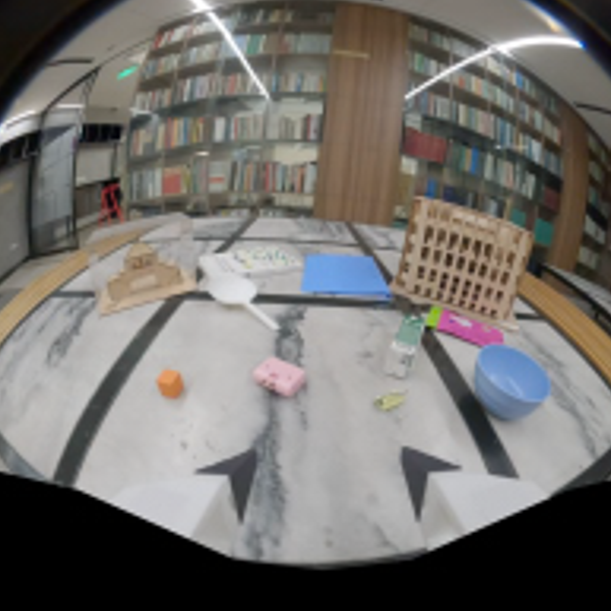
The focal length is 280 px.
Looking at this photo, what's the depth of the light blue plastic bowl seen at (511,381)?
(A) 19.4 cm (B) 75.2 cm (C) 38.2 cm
C

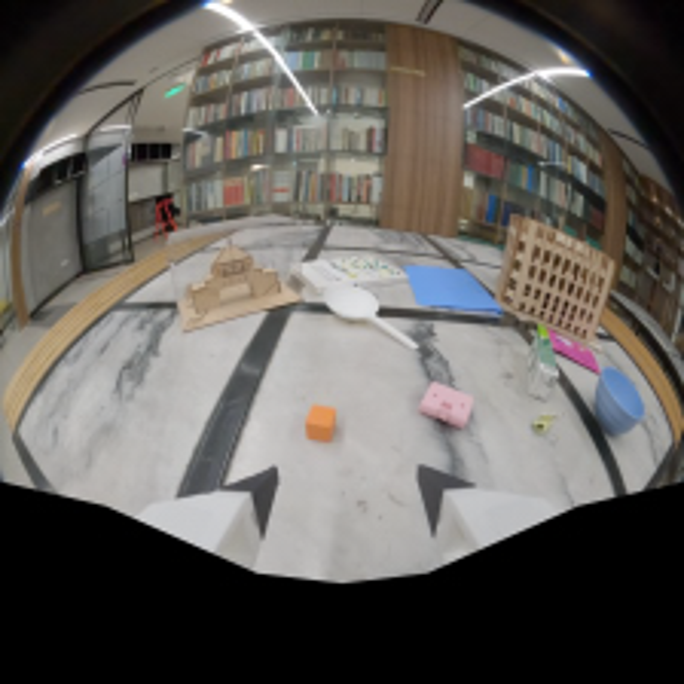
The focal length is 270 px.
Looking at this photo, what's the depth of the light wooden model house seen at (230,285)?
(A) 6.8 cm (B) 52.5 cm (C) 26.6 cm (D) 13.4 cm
B

